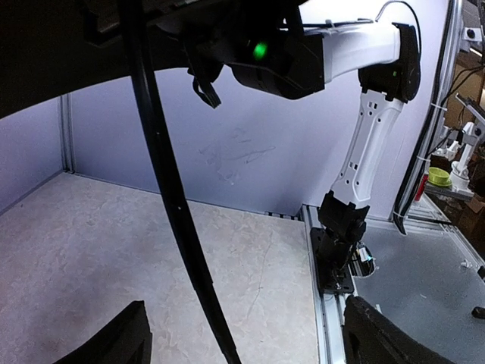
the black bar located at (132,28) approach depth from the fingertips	3 centimetres.
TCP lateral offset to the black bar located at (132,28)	4 centimetres to the left.
